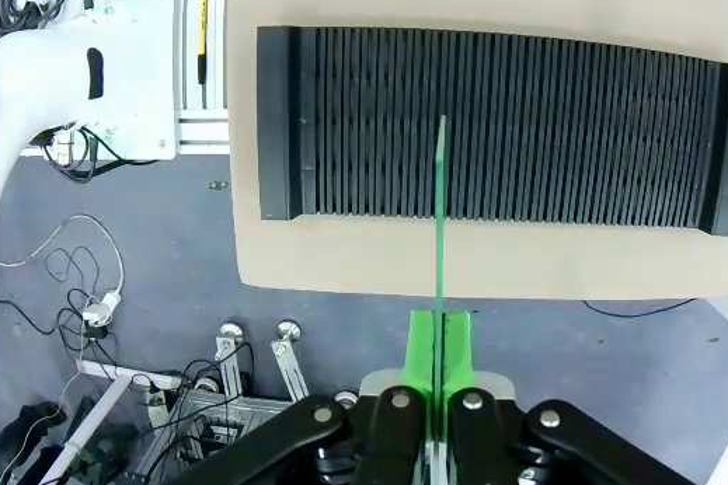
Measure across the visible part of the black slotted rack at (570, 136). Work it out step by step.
Physical span ≈ 17.8 cm
Opposite edges: (501, 220), (507, 33)
Apparent span = √((507 - 501)² + (220 - 33)²) = 187 px
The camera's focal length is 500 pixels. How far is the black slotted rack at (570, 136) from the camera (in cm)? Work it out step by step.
Depth = focal length × physical span / apparent span = 500 × 17.8 / 187 = 47.6 cm
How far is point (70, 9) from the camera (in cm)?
52.5
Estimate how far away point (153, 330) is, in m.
1.550
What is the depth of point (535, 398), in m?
1.634
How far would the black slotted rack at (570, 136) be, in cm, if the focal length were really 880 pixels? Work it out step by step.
Depth = focal length × physical span / apparent span = 880 × 17.8 / 187 = 83.8 cm
